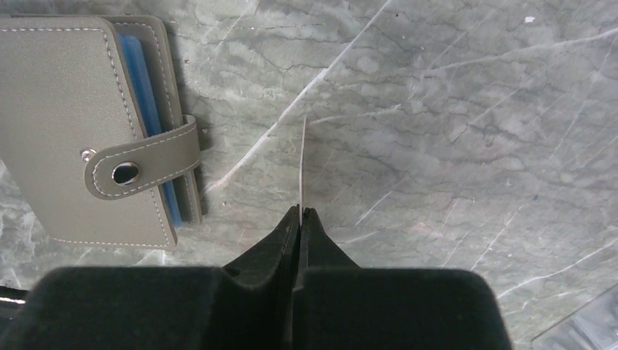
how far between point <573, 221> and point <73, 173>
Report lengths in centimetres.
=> 28.5 centimetres
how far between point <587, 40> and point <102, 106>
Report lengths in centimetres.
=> 21.4 centimetres
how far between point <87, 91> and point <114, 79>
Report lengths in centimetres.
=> 1.3 centimetres
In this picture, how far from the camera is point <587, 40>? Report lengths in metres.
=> 0.146 metres
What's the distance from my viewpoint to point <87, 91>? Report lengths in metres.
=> 0.117 metres
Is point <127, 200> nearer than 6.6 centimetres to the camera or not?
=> no
